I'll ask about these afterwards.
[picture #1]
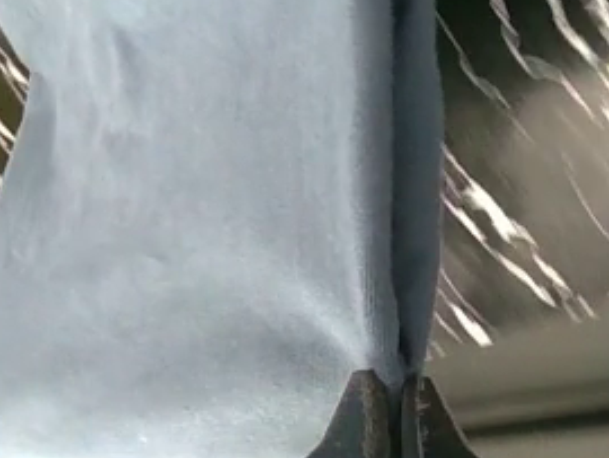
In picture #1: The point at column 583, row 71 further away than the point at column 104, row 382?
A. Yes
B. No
B
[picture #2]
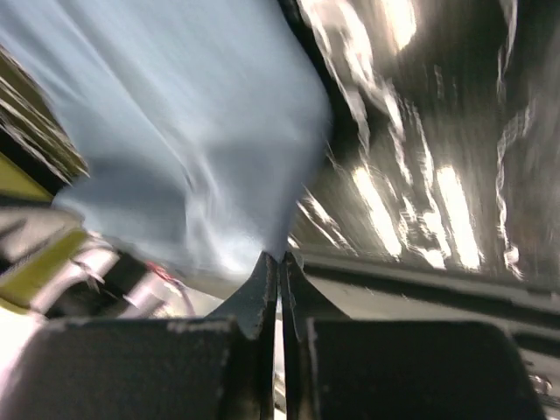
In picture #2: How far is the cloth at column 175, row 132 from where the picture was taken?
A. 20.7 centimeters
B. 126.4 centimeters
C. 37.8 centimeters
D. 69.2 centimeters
A
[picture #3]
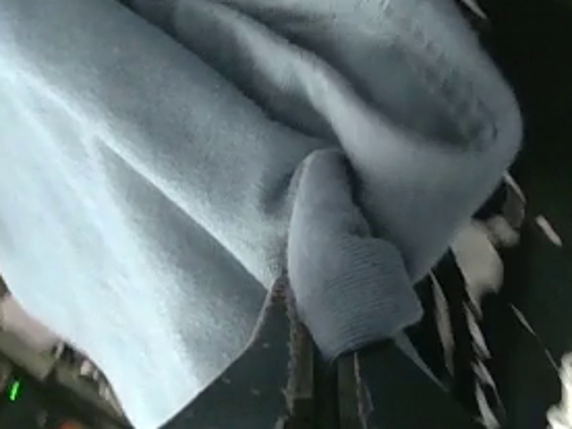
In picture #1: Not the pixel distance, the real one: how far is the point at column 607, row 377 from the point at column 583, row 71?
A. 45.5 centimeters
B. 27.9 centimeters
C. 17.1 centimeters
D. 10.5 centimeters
D
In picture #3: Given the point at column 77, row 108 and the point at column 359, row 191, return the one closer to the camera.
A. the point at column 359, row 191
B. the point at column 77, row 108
A
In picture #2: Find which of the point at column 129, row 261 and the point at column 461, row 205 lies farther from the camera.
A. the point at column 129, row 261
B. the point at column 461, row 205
A
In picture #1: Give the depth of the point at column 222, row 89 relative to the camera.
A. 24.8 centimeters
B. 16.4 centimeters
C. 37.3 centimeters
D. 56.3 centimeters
A
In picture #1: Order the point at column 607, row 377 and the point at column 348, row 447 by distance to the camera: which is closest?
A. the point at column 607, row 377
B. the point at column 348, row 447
B
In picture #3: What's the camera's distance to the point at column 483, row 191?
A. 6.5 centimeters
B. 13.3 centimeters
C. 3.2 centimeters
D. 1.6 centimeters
B
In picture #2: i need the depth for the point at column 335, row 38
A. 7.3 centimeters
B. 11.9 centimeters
B
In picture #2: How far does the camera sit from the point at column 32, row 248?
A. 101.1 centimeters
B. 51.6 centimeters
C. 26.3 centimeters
C
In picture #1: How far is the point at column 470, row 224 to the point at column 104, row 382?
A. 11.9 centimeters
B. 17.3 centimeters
A
